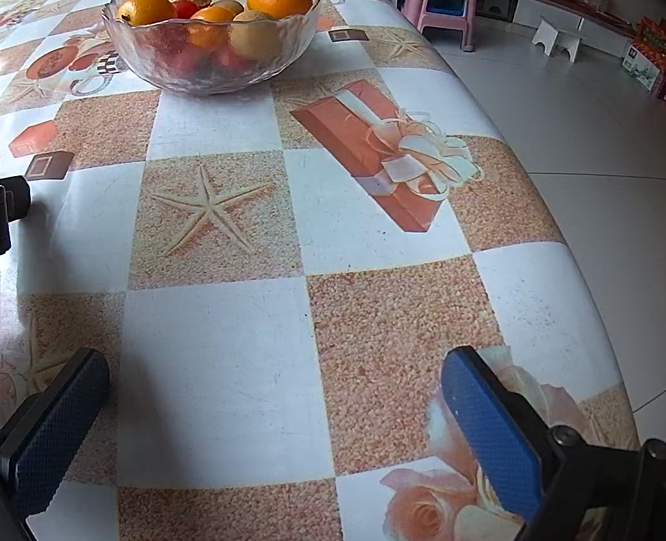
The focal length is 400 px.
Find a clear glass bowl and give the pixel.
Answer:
(155, 62)

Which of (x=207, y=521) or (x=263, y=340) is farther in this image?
(x=263, y=340)

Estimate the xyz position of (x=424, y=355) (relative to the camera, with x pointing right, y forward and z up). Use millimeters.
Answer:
(30, 122, -27)

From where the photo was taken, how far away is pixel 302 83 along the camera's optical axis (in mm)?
200

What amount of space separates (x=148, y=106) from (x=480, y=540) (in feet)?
0.774

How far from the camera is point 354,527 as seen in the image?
0.092 meters

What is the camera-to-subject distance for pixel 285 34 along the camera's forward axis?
16.2 centimetres

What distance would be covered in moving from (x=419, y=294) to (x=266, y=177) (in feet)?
0.253

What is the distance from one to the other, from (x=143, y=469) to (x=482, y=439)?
0.299ft

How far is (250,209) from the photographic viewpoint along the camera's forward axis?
14.7cm

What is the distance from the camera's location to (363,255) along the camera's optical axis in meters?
0.141

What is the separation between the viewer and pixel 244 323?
12.2cm

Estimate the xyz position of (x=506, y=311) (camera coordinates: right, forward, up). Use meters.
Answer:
(0.062, 0.131, -0.015)

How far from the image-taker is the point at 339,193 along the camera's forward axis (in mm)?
156

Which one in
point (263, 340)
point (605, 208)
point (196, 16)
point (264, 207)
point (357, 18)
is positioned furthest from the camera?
point (605, 208)

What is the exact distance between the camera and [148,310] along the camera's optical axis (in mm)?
119

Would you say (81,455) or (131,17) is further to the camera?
(131,17)

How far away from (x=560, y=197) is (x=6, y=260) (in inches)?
50.01
